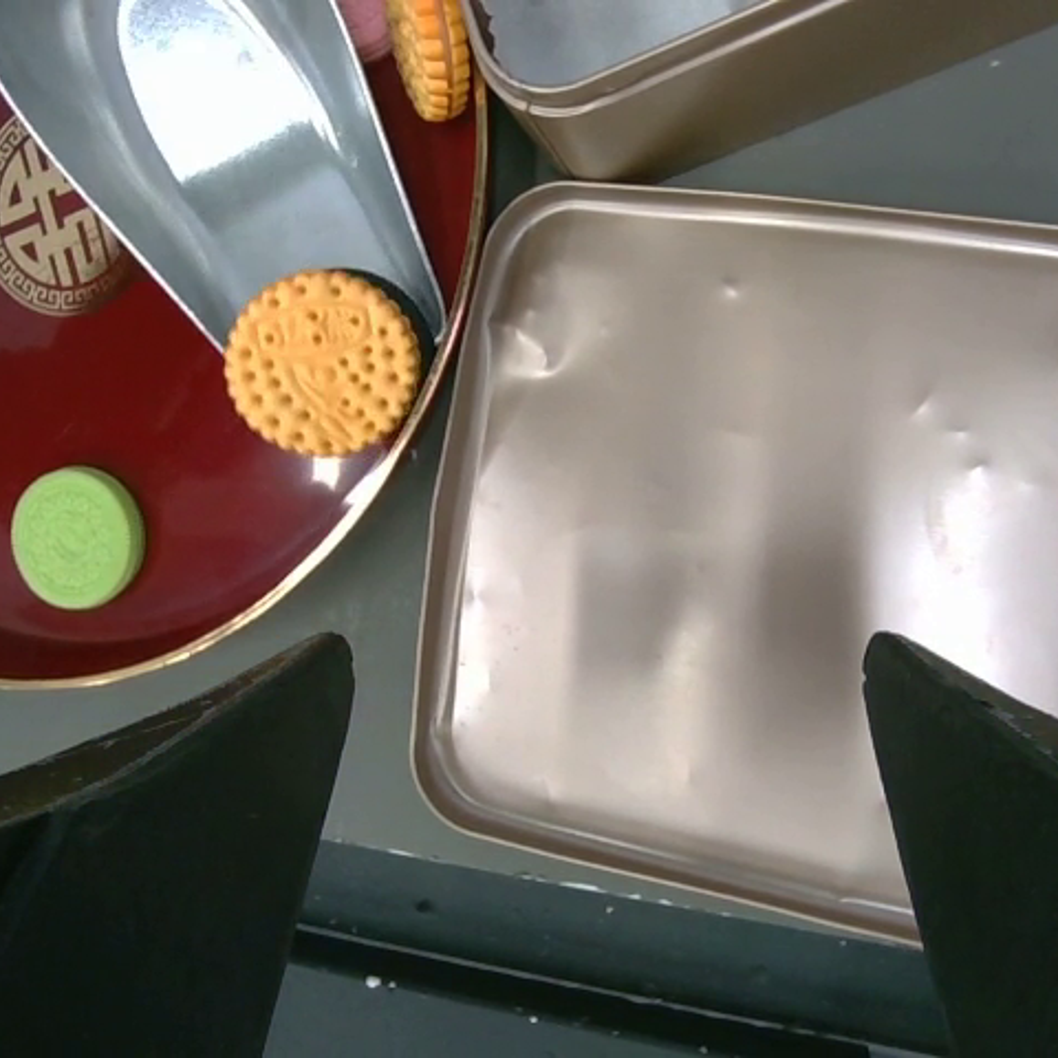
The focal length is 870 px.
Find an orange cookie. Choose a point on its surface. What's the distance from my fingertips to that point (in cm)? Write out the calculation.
Where the fingertips would meet: pixel (606, 653), depth ≈ 14.9 cm
Orange cookie: pixel (322, 351), depth ≈ 22.6 cm
Forward = object depth − fingertip depth = 22.6 − 14.9 = 7.7 cm
Right of the fingertips ≈ -7.6 cm
Down from the fingertips ≈ -6.9 cm
Total distance = √(forward² + right² + down²) = √(7.7² + (-7.6)² + (-6.9)²) = 12.8 cm
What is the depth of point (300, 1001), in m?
0.271
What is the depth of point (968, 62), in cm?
22.6
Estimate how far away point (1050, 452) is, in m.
0.224
